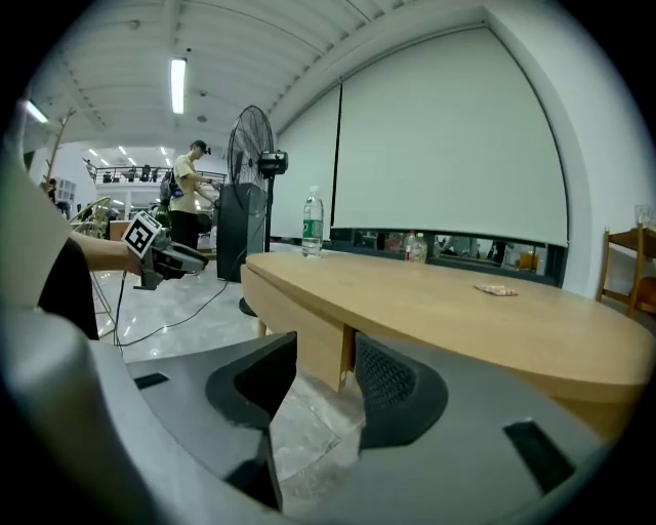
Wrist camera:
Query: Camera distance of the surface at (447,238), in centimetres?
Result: Approx. 86.6 centimetres
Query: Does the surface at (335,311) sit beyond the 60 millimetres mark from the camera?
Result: Yes
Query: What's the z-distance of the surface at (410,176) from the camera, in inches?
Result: Approx. 36.5 inches
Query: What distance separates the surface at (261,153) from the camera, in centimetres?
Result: Approx. 90.3 centimetres
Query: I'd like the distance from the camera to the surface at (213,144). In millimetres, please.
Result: Approx. 2600 millimetres
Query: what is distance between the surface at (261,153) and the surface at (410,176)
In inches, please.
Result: Approx. 41.1 inches
